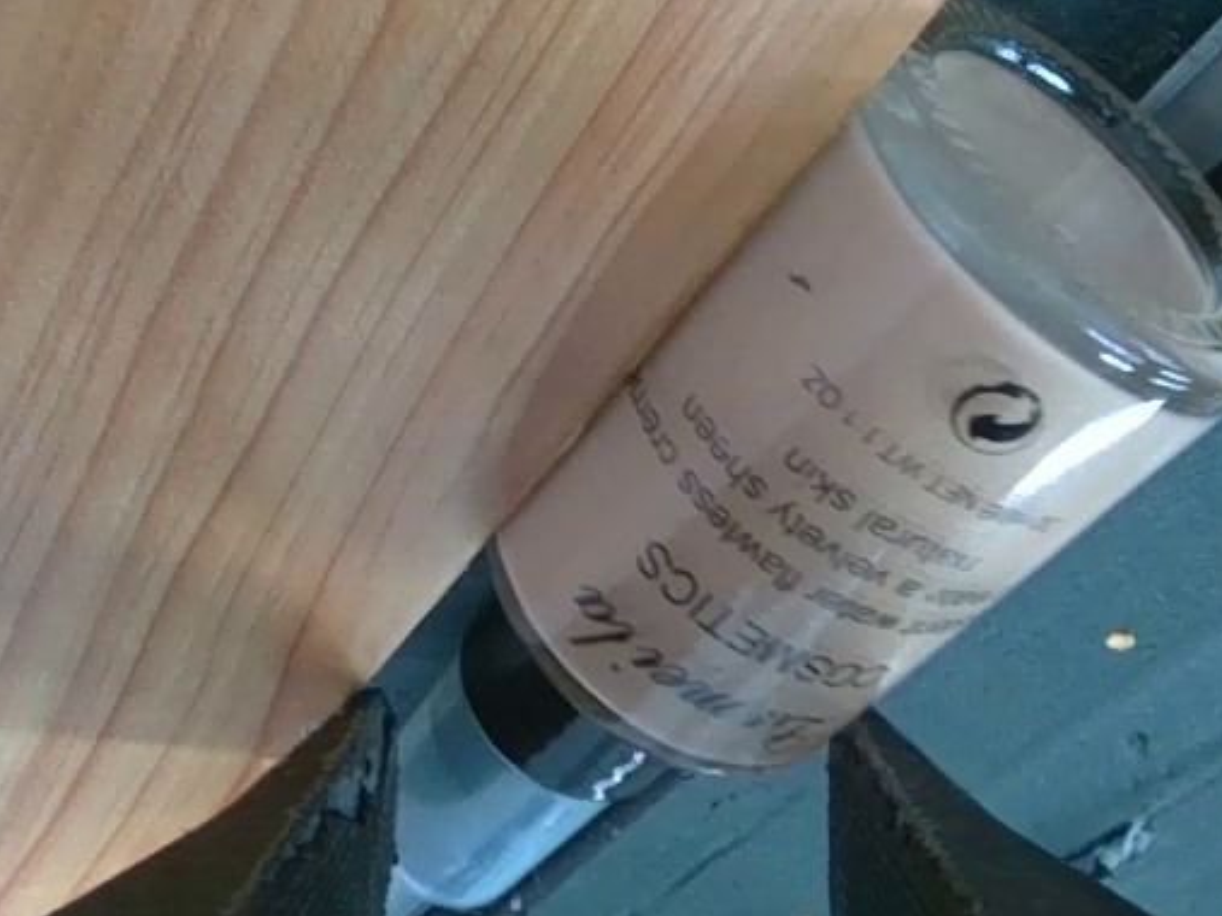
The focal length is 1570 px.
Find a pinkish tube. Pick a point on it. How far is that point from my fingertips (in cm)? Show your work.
Where the fingertips would meet: pixel (612, 728), depth: about 14.9 cm
Pinkish tube: pixel (868, 495), depth: about 10.3 cm
Forward = object depth - fingertip depth = 10.3 - 14.9 = -4.6 cm
Right of the fingertips: about 1.7 cm
Down from the fingertips: about -2.1 cm
Straight-line distance = sqrt(forward^2 + right^2 + down^2) = sqrt((-4.6)^2 + 1.7^2 + (-2.1)^2) = 5.3 cm
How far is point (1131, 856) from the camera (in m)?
0.197
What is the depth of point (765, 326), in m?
0.102
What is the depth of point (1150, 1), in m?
0.105
